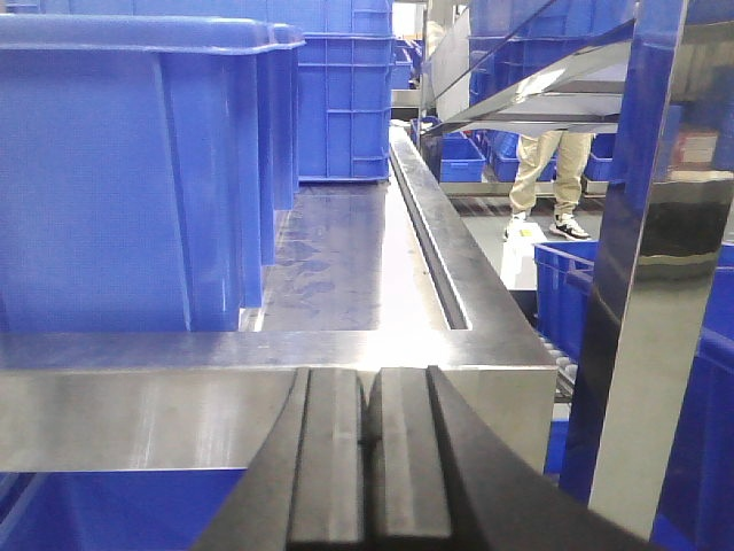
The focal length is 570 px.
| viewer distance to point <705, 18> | 21.0 cm |
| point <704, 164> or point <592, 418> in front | point <704, 164> |
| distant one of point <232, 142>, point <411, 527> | point <232, 142> |
